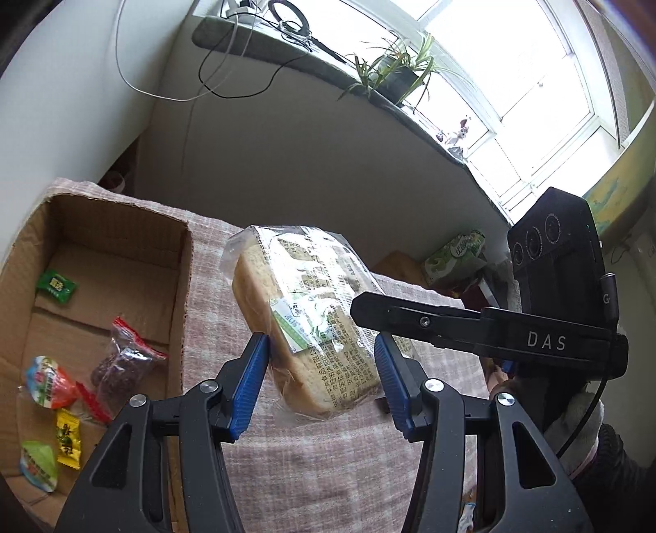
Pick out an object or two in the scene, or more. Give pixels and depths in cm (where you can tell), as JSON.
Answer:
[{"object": "green candy", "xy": [55, 282]}, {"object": "checked tablecloth", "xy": [328, 458], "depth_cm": 20.2}, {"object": "open cardboard box", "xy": [182, 287]}]

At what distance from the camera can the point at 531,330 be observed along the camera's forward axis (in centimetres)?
6.7

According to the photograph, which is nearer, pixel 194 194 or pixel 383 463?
pixel 383 463

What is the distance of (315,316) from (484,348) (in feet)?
0.25

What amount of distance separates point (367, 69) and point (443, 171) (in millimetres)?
403

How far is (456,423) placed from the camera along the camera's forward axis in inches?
2.13

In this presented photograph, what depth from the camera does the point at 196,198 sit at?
650 mm

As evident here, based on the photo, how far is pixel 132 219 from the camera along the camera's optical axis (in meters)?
0.17

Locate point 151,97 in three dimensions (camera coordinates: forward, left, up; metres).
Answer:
(0.376, 0.398, 0.405)

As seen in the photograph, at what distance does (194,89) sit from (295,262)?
564mm

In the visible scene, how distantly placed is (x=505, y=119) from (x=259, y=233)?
1.91m

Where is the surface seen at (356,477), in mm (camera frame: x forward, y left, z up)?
(201, -36, -218)

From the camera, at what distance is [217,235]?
27.4cm

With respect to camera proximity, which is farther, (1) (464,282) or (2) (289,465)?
(1) (464,282)

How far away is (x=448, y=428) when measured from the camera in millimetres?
53

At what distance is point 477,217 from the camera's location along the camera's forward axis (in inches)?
33.02

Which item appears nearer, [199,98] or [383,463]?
[383,463]

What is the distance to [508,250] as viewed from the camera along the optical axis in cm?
102.4
